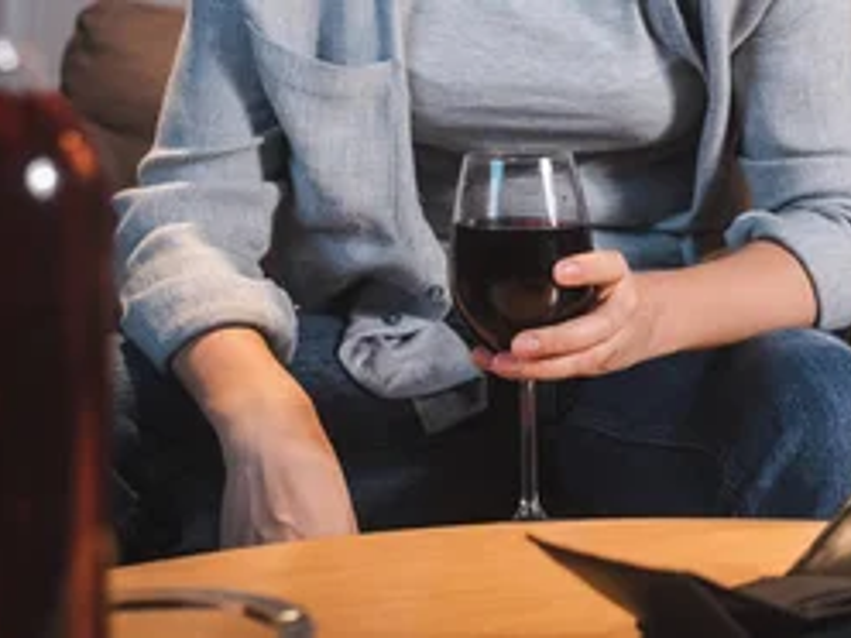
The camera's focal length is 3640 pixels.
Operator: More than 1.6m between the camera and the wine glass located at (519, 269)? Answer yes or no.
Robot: Yes
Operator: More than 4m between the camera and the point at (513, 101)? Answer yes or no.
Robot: No
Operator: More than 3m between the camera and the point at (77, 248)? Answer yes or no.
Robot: No
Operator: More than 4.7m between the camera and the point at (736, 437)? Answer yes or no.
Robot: No
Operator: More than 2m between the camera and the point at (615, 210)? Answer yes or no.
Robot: Yes
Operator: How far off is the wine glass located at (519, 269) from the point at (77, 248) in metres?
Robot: 0.69m
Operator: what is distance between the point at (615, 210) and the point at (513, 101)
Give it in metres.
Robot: 0.11m
